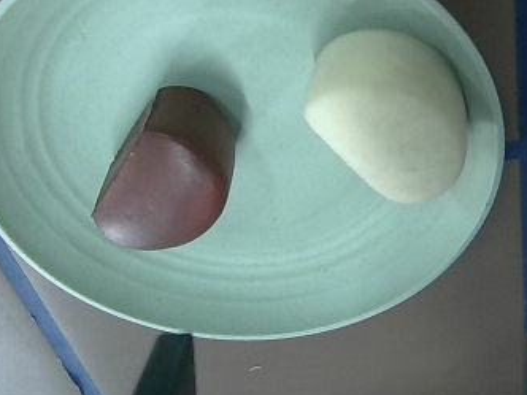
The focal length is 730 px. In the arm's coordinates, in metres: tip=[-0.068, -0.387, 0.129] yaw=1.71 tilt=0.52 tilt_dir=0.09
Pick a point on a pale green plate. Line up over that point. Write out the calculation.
Pale green plate: at (226, 8)
Where the gripper would land: (344, 110)
Gap right in the picture ~ -0.041 m
Gap up in the picture ~ 0.018 m
Picture right, in the arm's axes = (cos(yaw), sin(yaw)) = (cos(1.71), sin(1.71)) = (-0.139, 0.990)
Picture up, in the arm's axes = (-sin(yaw), cos(yaw)) = (-0.990, -0.139)
Move = gap right * picture right + gap up * picture up = -0.041 * (-0.139, 0.990) + 0.018 * (-0.990, -0.139) = (-0.012, -0.043) m
New position = tip + move = (-0.068, -0.387) + (-0.012, -0.043) = (-0.080, -0.430) m
Length of the move = sqrt((-0.012)**2 + (-0.043)**2) = 0.045 m
Lined up already (within 0.02 m)? 0.045 >= 0.02, so no
